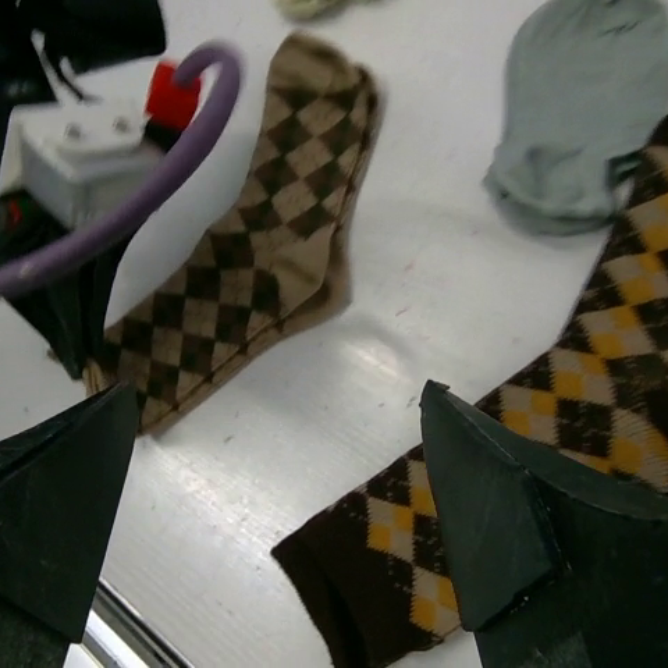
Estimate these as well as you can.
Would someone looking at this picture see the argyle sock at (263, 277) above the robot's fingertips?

Yes

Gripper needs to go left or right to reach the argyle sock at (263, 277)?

Left

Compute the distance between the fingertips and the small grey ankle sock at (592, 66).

Roughly 11.5 in

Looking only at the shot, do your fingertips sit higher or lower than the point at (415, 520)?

Higher

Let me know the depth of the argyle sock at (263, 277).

Roughly 13.4 in

